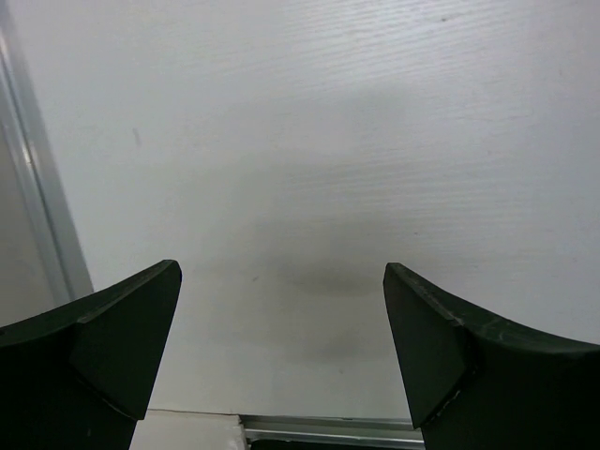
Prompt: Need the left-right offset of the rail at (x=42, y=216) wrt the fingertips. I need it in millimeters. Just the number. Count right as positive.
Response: -234

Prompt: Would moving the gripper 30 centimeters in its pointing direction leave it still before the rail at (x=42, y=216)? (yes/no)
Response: No

